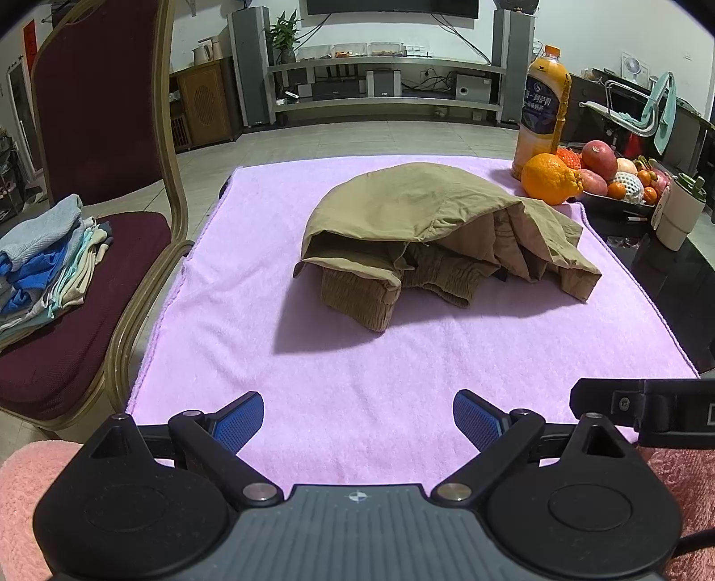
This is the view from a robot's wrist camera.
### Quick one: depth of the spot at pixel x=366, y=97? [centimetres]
191.4 cm

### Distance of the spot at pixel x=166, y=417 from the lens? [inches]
10.6 in

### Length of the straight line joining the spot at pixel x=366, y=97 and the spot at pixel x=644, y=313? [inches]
86.4 in

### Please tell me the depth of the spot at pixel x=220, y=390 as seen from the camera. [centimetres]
29.2 cm

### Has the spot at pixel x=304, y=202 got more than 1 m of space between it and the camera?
no

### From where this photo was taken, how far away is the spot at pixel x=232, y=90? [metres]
1.801 m

